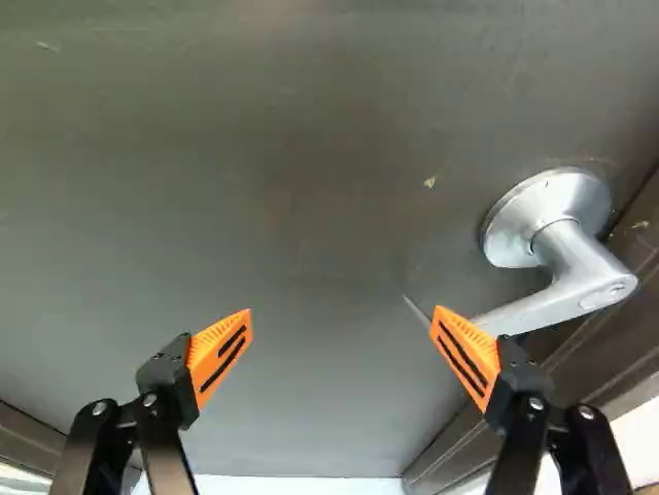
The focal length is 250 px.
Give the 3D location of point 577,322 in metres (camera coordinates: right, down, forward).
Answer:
(0.214, 0.058, 0.214)

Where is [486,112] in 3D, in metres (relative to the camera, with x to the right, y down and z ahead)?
(0.086, -0.084, 0.140)

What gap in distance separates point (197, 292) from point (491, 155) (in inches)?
10.67

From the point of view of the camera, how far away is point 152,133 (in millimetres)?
151

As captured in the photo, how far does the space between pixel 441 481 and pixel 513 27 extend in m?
0.727

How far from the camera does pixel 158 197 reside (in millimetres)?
178

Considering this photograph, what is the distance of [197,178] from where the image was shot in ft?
0.554

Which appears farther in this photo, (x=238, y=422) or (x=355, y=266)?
(x=238, y=422)

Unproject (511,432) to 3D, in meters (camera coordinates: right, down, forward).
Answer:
(0.066, 0.066, 0.091)

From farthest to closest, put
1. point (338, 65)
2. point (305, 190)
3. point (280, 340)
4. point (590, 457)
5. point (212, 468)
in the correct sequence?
point (212, 468) → point (280, 340) → point (305, 190) → point (338, 65) → point (590, 457)

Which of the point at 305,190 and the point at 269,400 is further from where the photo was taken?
the point at 269,400

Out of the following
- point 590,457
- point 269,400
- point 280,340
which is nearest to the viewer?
point 590,457

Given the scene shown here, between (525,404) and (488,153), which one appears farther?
(488,153)

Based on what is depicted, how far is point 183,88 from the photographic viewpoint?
0.135 m

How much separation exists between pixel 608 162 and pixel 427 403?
39.1cm

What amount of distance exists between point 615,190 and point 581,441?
0.577ft

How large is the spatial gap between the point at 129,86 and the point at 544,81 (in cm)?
23.1

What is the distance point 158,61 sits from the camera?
12.8 cm

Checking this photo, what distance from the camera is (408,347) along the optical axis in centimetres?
29.5

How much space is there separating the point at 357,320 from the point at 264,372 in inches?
6.87

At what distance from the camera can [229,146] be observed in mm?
155

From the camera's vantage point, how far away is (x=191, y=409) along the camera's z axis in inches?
4.63

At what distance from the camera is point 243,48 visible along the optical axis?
0.124m
